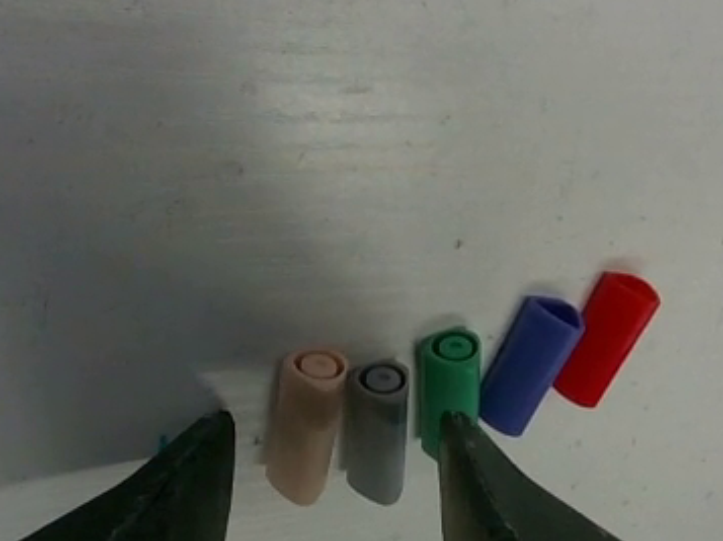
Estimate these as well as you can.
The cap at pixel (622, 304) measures 1.1 cm across.
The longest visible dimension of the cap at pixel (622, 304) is 3.1 cm.
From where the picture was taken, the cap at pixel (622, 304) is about 17.0 cm away.
